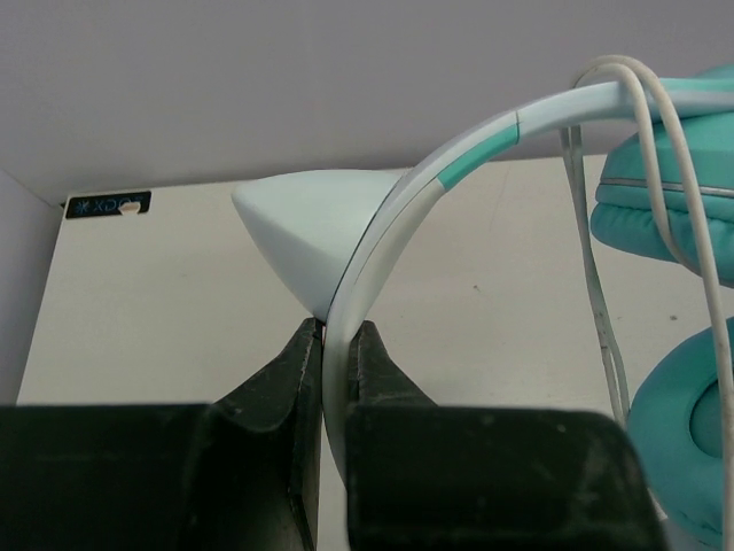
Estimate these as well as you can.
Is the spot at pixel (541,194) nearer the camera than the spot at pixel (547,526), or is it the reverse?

The spot at pixel (547,526) is closer to the camera.

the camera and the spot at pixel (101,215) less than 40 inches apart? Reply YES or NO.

YES

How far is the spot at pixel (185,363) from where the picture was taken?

That's 19.2 inches.

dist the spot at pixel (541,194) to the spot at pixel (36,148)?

23.3 inches or so.

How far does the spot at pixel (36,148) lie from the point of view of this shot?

Close to 19.9 inches.

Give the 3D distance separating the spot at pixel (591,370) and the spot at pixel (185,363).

About 16.8 inches, straight-line.

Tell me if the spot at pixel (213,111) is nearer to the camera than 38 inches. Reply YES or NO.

YES

